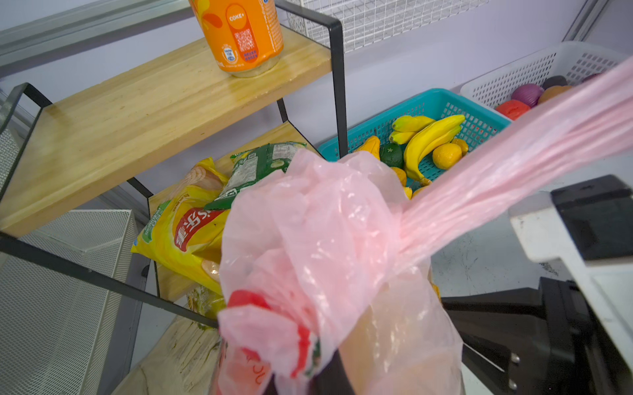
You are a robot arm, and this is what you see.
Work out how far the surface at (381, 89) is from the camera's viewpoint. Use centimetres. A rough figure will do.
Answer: Roughly 53 centimetres.
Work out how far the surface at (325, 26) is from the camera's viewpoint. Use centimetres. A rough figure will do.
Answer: Roughly 18 centimetres.
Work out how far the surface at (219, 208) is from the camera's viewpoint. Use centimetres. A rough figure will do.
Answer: Roughly 26 centimetres.
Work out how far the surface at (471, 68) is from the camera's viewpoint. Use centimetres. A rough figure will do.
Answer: Roughly 56 centimetres.
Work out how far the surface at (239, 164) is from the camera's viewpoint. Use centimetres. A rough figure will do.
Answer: Roughly 33 centimetres.
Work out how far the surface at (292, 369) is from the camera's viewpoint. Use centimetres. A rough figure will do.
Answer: Roughly 6 centimetres.
